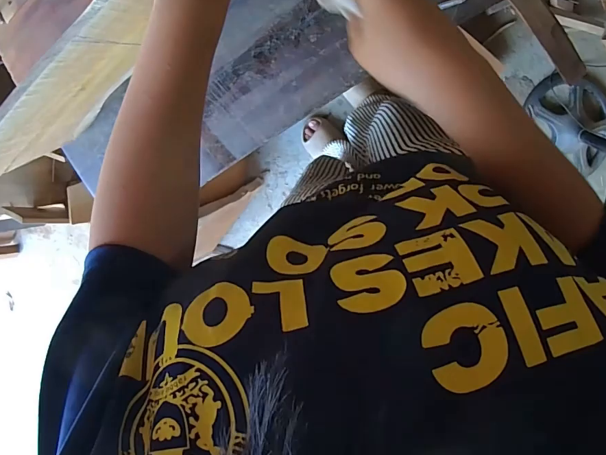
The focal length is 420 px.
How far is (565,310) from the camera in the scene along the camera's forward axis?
17.3cm

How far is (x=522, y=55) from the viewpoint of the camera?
1166 mm

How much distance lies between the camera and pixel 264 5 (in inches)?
20.09

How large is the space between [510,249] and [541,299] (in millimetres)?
32

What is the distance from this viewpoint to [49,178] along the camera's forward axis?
960 mm

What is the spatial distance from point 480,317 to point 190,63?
232 mm

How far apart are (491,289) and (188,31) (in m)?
0.239

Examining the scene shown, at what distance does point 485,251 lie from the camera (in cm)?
19.8

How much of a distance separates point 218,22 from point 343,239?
0.573 ft

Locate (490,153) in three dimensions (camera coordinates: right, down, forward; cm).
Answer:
(12.6, -4.9, 26.1)

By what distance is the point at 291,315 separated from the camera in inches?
7.69

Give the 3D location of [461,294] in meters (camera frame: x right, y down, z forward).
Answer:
(0.074, 0.032, 0.186)

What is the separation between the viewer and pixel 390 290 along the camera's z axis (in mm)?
197

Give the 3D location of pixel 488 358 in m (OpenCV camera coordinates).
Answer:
(0.081, 0.059, 0.167)

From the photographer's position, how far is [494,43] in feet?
3.720

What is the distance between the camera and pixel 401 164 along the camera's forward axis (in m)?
0.395

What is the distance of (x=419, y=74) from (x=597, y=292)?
0.173 m
